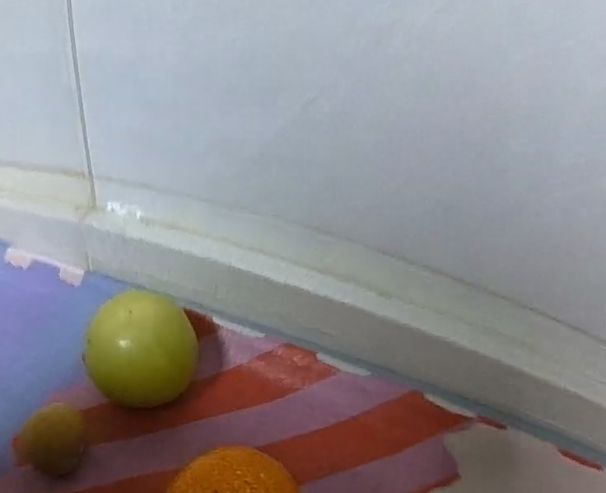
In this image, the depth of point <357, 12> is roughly 16.2 cm.
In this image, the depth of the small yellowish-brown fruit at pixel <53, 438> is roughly 16.1 cm.
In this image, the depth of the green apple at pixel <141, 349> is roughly 18.5 cm.
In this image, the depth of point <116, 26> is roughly 19.3 cm.
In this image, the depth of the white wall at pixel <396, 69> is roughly 16.9 cm.
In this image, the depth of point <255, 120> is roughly 19.9 cm.
